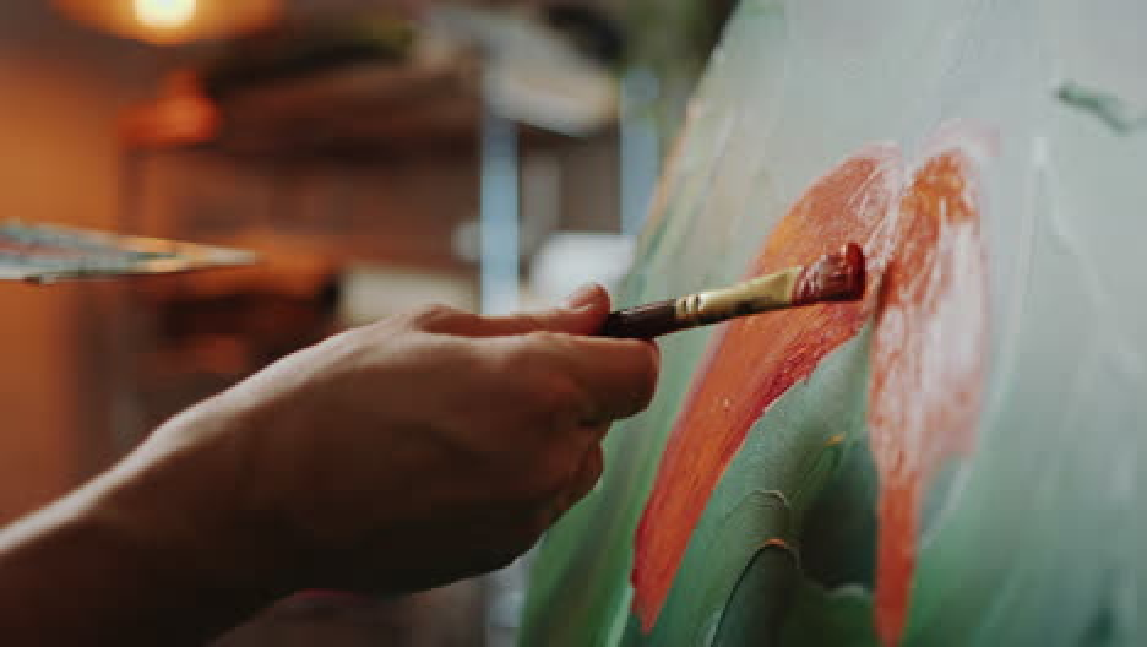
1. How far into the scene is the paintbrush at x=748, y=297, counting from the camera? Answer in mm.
402 millimeters
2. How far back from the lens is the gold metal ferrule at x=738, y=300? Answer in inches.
15.9 inches
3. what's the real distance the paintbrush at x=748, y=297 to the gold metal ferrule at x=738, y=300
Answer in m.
0.003 meters
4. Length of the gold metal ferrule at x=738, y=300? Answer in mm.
33 millimeters
